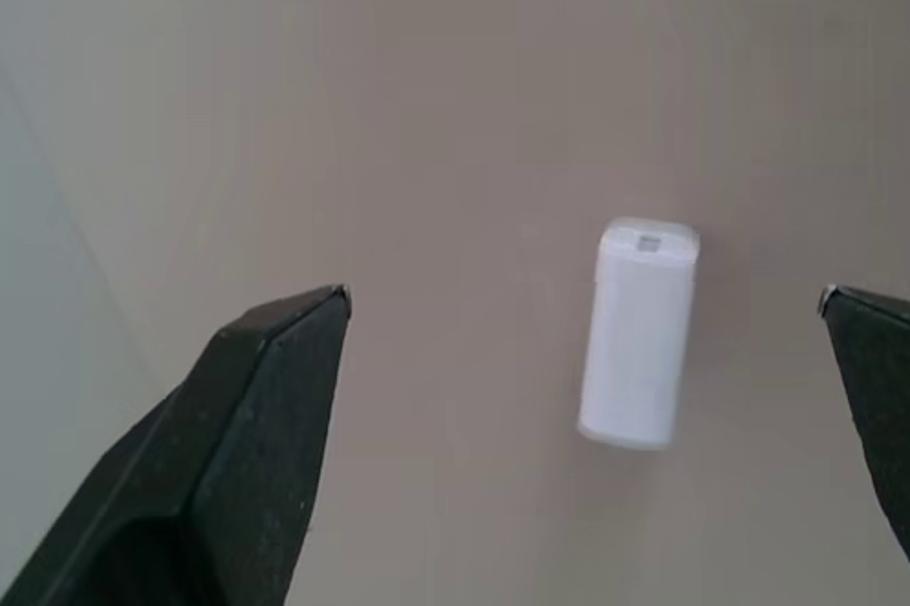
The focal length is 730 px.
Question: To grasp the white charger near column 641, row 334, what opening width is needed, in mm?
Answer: 21 millimetres wide.

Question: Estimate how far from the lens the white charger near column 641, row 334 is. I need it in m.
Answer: The white charger near column 641, row 334 sits about 0.158 metres away.

